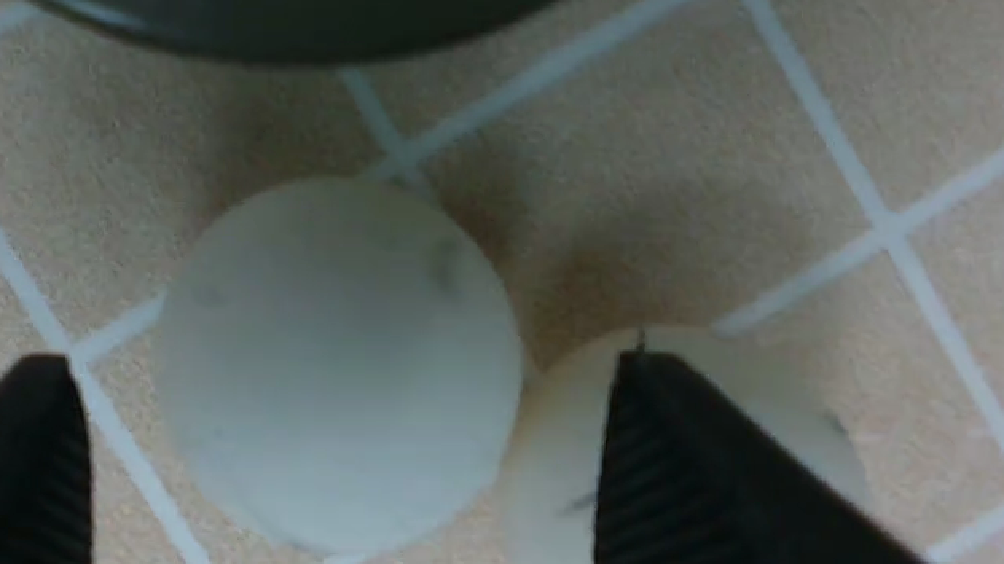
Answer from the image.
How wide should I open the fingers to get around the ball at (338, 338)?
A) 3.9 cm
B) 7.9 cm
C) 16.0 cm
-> A
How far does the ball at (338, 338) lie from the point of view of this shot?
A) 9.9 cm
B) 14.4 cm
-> B
